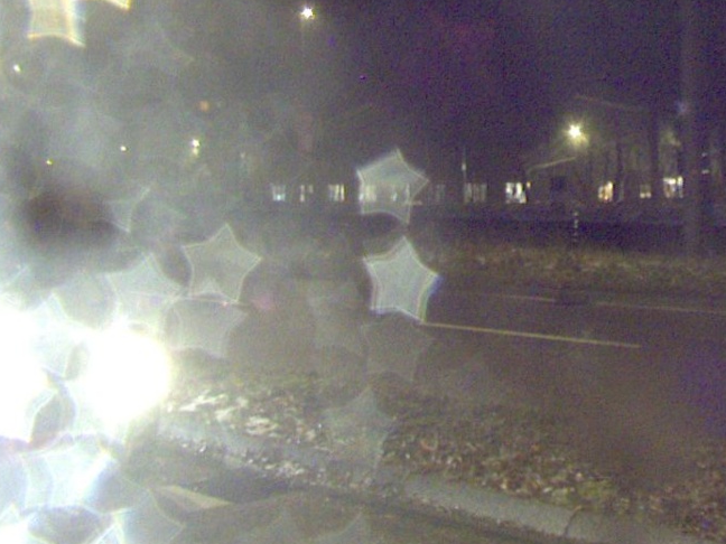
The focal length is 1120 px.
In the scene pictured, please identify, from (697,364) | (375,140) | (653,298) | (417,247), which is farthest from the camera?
(375,140)

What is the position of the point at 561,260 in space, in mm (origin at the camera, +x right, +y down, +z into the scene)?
(3236, -187, 17978)

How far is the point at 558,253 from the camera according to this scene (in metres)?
18.8

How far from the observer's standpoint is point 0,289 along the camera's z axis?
6432mm

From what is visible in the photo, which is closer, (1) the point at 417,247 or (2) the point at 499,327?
(2) the point at 499,327

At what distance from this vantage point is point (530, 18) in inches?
2617

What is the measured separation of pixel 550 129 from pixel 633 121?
26.8ft

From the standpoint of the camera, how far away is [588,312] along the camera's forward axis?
13.6m

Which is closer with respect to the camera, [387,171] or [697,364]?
[697,364]

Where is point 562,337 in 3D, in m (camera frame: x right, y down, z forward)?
(2.03, 0.64, 11.22)

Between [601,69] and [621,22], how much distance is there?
2.84 metres

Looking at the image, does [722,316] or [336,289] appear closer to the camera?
[722,316]

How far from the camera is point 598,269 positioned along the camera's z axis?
1650cm

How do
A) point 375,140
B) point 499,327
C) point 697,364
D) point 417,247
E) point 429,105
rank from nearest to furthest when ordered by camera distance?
point 697,364
point 499,327
point 417,247
point 375,140
point 429,105

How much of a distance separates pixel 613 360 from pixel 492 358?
106cm

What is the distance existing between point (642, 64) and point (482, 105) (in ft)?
30.9

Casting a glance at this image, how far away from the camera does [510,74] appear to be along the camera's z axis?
2595 inches

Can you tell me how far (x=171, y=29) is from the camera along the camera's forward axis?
7882 centimetres

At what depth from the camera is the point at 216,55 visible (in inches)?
2921

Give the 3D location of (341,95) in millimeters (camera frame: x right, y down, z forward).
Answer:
(-1301, -10667, 69070)

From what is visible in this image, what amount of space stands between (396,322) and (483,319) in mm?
1013

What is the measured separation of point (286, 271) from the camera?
64.3ft

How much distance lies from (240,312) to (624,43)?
4252 cm
